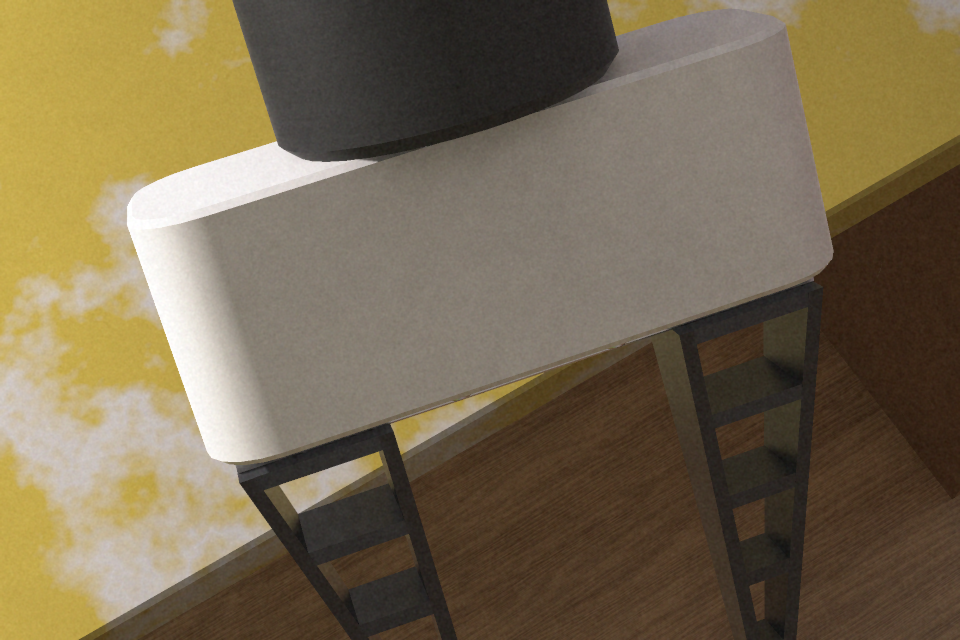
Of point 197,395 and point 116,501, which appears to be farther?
point 116,501

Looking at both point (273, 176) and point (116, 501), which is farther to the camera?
point (116, 501)

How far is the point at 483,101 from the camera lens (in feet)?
0.97

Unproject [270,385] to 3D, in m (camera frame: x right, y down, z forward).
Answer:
(-0.041, 0.013, 0.313)

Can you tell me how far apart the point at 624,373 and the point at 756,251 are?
1264mm

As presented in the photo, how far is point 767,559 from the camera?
0.37m

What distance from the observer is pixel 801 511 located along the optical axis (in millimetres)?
363

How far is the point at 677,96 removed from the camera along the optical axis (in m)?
0.32

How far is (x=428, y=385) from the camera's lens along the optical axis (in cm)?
32.0

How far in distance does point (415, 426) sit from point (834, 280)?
1008mm

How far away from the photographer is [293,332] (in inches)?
12.25

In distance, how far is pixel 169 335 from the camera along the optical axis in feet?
1.04

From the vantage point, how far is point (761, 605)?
4.885 ft

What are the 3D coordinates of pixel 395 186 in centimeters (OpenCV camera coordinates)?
(-1.6, -2.6, 30.8)

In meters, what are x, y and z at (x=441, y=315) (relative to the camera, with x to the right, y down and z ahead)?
(-0.008, -0.001, 0.317)

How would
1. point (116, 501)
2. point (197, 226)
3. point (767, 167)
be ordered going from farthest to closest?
point (116, 501)
point (767, 167)
point (197, 226)

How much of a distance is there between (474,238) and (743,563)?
0.11 meters

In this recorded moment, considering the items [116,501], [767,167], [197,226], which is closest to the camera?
[197,226]

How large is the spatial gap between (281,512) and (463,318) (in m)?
0.06

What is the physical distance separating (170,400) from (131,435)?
0.02 m

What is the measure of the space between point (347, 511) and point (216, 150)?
1.022 feet

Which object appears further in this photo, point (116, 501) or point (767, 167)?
point (116, 501)

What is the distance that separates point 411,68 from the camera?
0.29 metres
